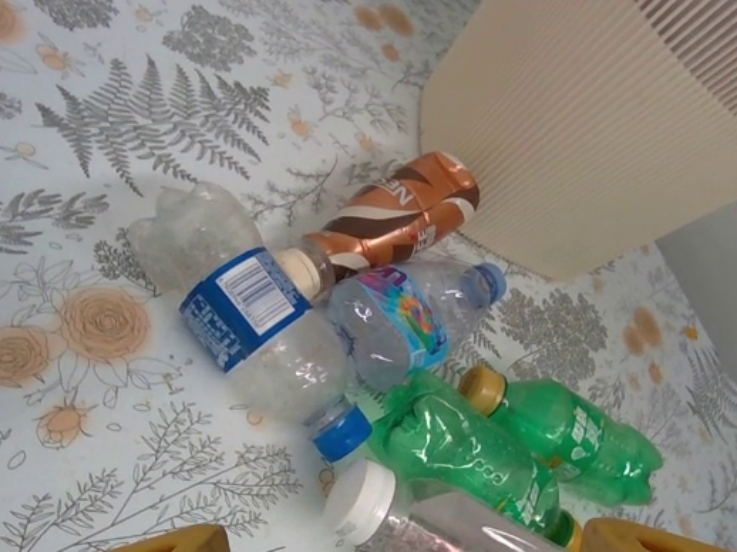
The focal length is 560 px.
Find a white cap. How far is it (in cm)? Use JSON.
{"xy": [360, 498], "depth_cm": 26.2}
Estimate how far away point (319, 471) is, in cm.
31.2
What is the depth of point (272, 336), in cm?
26.7
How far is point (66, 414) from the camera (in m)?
0.254
